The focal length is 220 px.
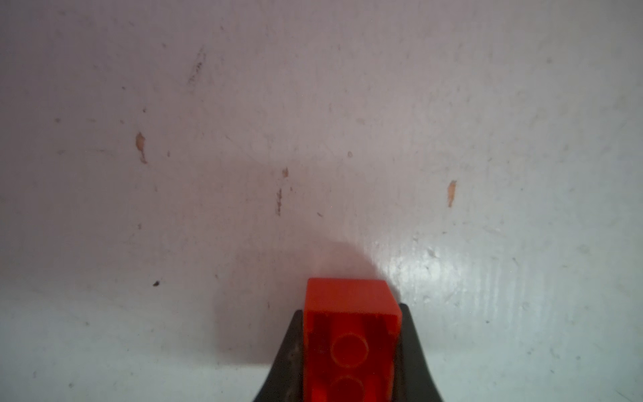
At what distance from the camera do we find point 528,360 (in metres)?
0.100

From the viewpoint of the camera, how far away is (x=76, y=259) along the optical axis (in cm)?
9.3

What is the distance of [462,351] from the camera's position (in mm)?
99

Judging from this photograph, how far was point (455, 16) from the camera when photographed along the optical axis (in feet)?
0.256

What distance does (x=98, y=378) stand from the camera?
0.336 ft

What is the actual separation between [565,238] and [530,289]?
23 millimetres

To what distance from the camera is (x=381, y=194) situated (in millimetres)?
88

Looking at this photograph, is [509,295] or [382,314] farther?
[509,295]

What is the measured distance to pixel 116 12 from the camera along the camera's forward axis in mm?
79

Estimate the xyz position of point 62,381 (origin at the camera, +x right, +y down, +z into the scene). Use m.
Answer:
(-0.119, 0.078, 0.103)

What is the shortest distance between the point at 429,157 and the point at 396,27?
0.147 feet

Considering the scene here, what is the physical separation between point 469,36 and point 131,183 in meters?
0.136

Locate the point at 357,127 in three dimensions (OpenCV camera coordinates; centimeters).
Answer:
(1.3, -2.5, 8.5)

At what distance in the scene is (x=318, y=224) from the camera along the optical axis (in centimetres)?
9.1

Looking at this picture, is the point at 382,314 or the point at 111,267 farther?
the point at 111,267

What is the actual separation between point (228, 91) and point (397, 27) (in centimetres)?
6.4

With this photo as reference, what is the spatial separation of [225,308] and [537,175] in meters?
0.135

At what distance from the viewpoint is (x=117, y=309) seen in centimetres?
9.7

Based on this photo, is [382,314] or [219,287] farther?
[219,287]

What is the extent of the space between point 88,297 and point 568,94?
0.205 meters

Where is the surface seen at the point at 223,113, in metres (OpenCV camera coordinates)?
(-0.037, -0.030, 0.084)
